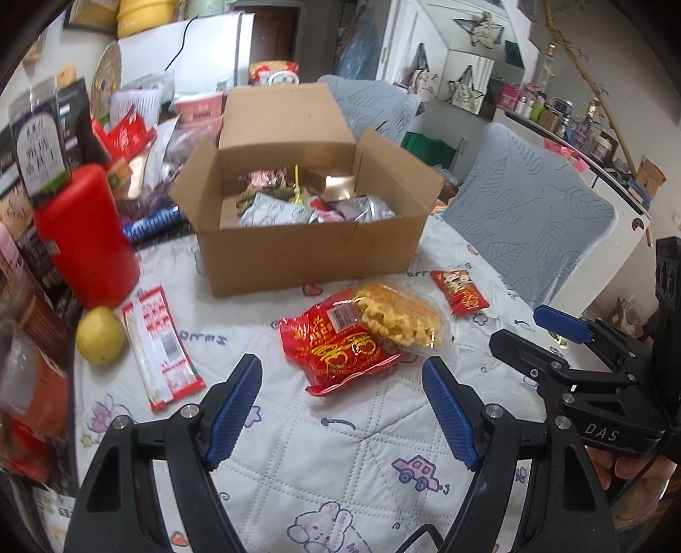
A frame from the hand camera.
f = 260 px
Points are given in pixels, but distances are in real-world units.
Question: Now find how far the point at (507, 311) is from the point at (469, 314). Answer in a sentence.
Answer: The distance from the point at (469, 314) to the point at (507, 311) is 6.8 centimetres.

Question: How far is it from the point at (343, 63) over to the point at (433, 282)? Answer in a sentence.
Answer: The point at (343, 63) and the point at (433, 282) sit about 215.4 centimetres from each other.

Question: Please report the distance between the lens and the point at (173, 207). Answer in a sentence.
Answer: In camera coordinates, the point at (173, 207) has a depth of 31.7 centimetres.

